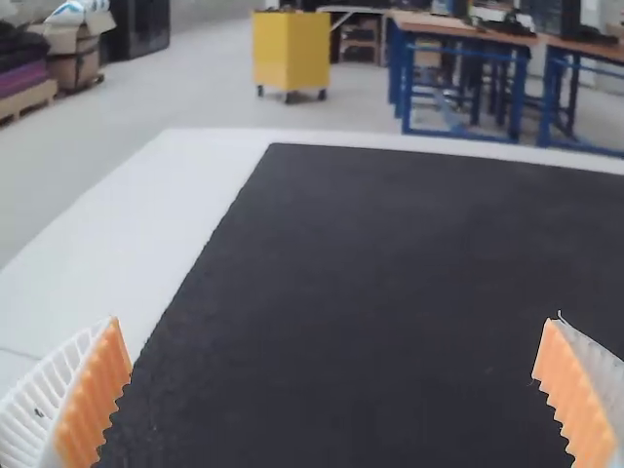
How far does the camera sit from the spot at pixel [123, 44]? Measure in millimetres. 6387 millimetres
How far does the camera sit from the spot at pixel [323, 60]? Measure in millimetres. 4729 millimetres
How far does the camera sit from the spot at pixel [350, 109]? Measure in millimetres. 4603 millimetres
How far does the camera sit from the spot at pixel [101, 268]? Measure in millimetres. 545 millimetres
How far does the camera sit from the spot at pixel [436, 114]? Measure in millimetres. 4602 millimetres
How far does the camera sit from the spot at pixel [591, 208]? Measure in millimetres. 761 millimetres
